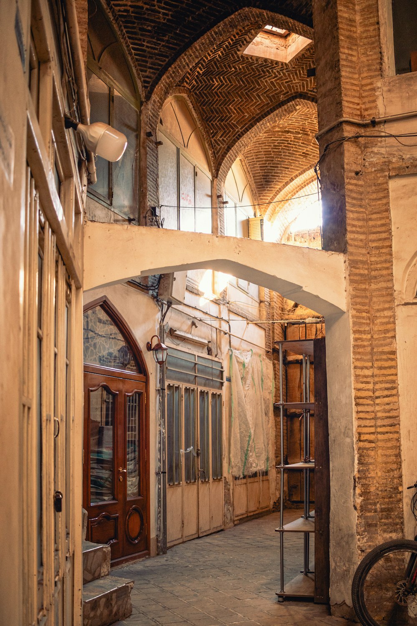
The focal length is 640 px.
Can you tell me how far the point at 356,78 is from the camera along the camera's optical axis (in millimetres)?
6320

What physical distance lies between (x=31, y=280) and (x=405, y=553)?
443 cm

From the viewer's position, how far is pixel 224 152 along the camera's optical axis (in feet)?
41.2

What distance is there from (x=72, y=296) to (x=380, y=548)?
323cm

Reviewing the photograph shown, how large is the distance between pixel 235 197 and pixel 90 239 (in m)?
8.94

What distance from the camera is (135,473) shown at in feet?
28.3

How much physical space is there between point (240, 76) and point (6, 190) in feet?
35.5

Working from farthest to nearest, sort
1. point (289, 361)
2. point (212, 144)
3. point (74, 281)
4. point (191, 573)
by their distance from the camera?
1. point (289, 361)
2. point (212, 144)
3. point (191, 573)
4. point (74, 281)

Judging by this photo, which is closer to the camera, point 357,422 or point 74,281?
point 74,281

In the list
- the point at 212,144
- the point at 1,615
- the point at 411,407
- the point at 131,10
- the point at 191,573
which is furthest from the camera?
the point at 212,144

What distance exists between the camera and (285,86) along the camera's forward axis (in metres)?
12.4

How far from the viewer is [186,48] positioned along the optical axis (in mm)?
9977

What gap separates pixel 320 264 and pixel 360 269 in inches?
15.7

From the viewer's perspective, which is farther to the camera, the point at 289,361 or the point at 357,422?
the point at 289,361

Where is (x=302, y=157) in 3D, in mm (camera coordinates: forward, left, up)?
(14477, -2120, 3509)

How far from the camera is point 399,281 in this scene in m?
5.96

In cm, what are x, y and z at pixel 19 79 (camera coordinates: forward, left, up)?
(216, 64, 79)

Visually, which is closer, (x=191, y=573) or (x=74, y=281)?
(x=74, y=281)

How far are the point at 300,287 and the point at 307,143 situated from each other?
352 inches

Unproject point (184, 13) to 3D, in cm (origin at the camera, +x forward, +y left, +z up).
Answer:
(970, 37, 454)

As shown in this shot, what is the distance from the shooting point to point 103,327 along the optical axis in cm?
811

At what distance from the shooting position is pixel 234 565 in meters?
8.14

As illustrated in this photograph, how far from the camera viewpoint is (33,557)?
2582mm
